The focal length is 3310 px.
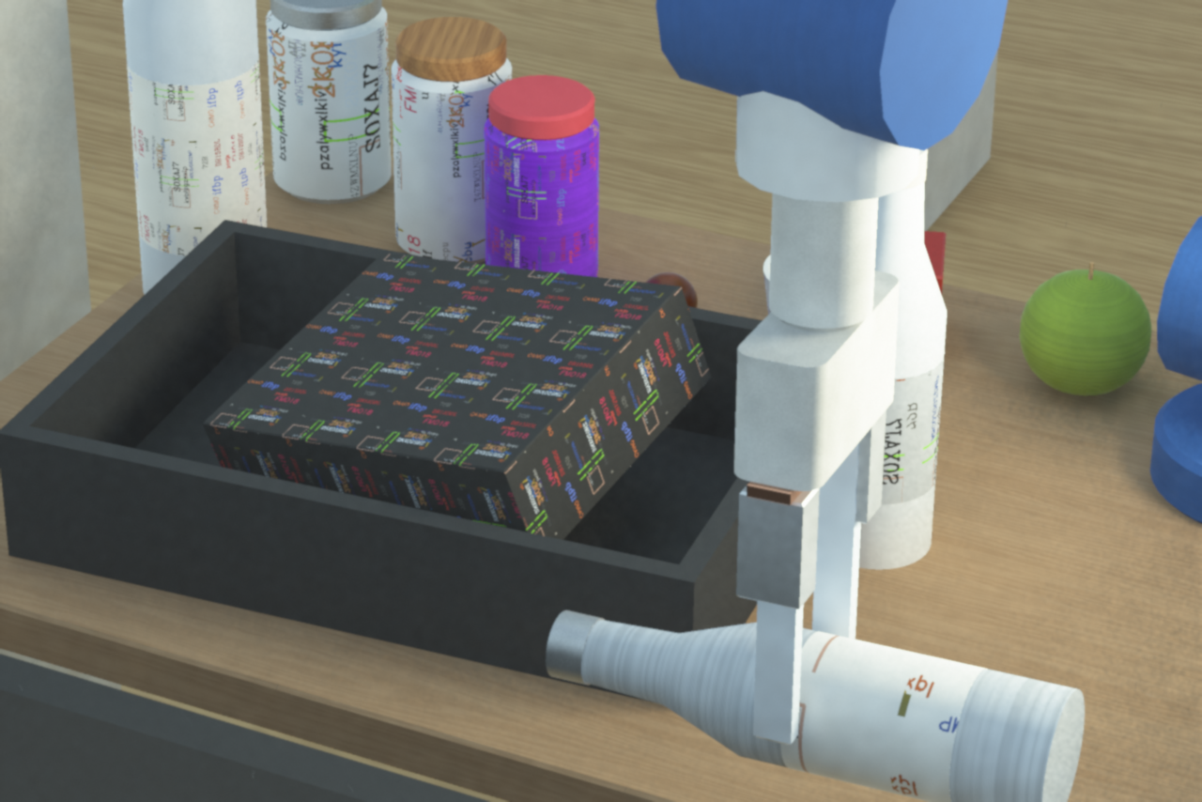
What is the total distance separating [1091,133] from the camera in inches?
145.13

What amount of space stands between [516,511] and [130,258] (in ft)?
6.067

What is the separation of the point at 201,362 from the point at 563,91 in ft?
0.871

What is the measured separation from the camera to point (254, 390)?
1.749 meters

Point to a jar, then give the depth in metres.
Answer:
(542, 176), 1.919 metres

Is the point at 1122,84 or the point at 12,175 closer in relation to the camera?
the point at 12,175

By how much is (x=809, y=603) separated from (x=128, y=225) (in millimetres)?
1895

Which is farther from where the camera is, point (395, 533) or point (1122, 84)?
point (1122, 84)

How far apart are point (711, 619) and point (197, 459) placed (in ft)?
1.130

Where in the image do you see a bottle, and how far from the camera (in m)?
(847, 708), 1.384 m

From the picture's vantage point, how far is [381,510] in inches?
64.34

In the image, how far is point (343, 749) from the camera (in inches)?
64.31

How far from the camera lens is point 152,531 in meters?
1.689

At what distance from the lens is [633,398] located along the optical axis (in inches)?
66.46

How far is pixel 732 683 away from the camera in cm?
140.3

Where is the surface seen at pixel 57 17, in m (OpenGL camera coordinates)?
(-0.364, 0.257, -2.217)

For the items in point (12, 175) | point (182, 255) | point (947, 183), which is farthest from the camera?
point (947, 183)

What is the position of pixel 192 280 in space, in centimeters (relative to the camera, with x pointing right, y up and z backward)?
(-22.9, 6.8, -185.4)

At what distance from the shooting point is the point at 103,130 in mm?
3676
